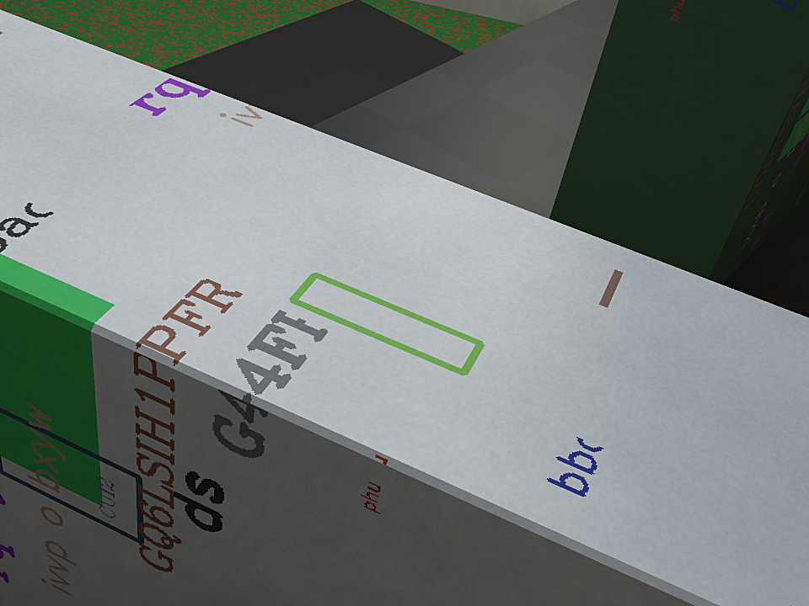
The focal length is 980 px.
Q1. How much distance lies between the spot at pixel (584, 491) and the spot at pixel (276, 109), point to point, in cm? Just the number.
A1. 166.4

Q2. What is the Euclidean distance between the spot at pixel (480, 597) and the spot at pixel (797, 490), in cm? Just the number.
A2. 4.2

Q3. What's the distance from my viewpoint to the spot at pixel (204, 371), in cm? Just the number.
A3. 12.3

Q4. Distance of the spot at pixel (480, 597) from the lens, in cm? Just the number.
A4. 12.5

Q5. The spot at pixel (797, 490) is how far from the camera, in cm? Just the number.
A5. 12.4

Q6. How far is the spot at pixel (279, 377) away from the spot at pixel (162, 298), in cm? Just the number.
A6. 2.1

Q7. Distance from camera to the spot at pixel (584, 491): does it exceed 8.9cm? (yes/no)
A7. yes

